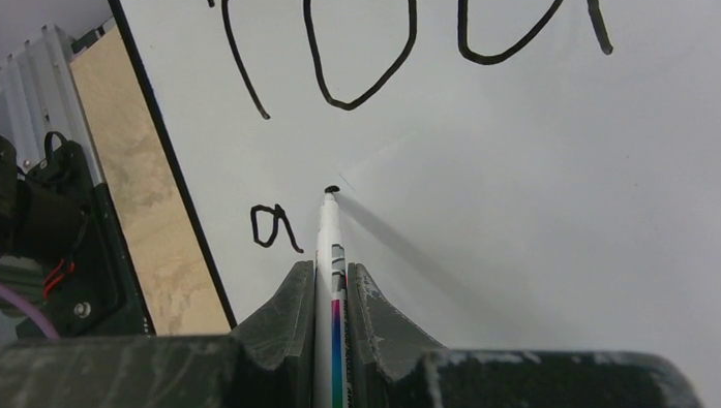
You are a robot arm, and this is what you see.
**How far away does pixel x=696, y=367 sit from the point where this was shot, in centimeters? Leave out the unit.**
18.7

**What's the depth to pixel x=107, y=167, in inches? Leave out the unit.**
17.1

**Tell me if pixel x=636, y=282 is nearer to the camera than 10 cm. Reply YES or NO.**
NO

